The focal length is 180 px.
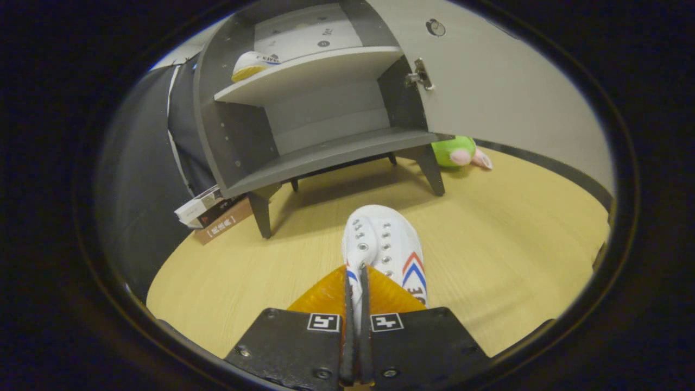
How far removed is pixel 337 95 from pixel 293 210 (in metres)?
0.383

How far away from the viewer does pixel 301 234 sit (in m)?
0.301

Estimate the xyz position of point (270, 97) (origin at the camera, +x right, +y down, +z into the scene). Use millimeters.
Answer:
(-210, -305, 338)

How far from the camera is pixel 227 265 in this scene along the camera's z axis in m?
0.254

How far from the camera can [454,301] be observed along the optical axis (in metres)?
0.124

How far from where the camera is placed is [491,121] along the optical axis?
4.59 inches

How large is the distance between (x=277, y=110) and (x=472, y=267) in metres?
0.594

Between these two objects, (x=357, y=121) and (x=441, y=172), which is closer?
(x=441, y=172)

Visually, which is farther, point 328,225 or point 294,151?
point 294,151

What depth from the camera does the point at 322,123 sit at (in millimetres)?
461

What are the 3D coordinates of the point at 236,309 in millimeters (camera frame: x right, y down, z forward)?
(-159, 167, 159)

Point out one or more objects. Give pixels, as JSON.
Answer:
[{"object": "white shoe", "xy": [383, 244]}, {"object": "open shoe cabinet", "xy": [320, 155]}]

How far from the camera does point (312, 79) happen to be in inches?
11.81

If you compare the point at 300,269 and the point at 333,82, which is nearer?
the point at 300,269

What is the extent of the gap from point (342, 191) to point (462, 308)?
376 mm

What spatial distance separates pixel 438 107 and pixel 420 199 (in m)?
0.188

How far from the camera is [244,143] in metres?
0.308

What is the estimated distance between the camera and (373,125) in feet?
1.554
